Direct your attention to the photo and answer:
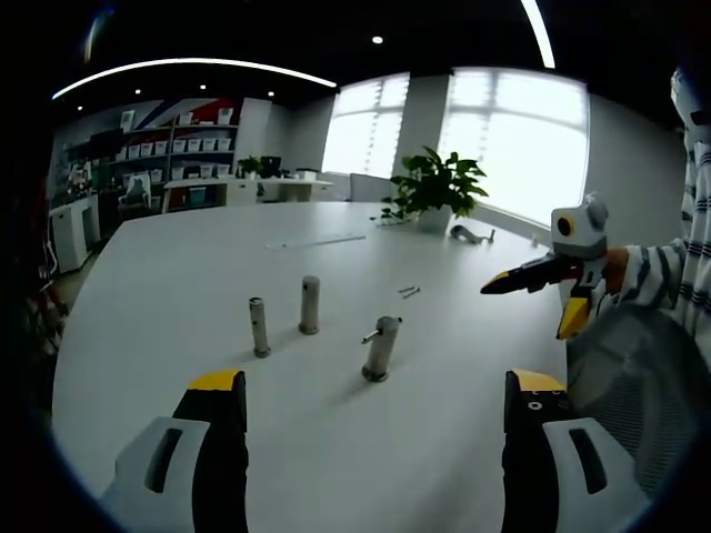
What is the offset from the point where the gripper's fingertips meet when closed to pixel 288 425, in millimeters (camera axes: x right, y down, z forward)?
(-68, 64, 32)

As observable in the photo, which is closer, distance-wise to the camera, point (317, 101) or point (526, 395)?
point (526, 395)

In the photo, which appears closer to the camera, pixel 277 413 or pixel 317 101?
pixel 277 413

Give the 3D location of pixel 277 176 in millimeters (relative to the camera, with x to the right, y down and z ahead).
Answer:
(-1505, -1535, 3353)

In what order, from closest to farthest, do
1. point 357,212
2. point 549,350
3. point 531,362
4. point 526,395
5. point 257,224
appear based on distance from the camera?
point 526,395, point 531,362, point 549,350, point 257,224, point 357,212

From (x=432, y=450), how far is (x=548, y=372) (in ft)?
0.713

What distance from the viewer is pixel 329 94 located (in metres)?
3.804

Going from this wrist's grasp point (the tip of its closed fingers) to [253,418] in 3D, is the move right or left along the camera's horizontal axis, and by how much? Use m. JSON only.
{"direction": "left", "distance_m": 0.097}

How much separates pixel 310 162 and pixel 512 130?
3.889 meters

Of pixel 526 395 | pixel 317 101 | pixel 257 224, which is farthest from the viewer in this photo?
pixel 317 101

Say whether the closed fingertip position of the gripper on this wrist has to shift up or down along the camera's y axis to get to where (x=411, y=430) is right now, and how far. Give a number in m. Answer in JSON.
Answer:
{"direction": "down", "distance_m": 0.075}

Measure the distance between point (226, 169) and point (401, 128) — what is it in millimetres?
3697

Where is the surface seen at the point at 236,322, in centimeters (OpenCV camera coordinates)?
(-16.3, 6.2, 24.6)

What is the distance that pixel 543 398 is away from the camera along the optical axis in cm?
6.5

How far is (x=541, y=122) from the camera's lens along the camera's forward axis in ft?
5.292

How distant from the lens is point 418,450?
144 millimetres

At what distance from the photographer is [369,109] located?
3.242 m

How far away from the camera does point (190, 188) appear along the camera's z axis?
3.484m

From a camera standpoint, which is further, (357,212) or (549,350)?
(357,212)

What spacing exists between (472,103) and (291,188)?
2930 mm

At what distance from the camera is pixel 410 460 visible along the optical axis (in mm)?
135

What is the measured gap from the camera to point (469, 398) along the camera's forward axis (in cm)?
20.0

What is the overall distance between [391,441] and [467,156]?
2.845 metres

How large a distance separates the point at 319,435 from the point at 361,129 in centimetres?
414.0

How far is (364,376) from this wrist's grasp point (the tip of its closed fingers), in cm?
10.8

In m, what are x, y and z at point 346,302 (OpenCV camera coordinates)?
(-0.036, 0.046, 0.340)

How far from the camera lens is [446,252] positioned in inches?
27.50
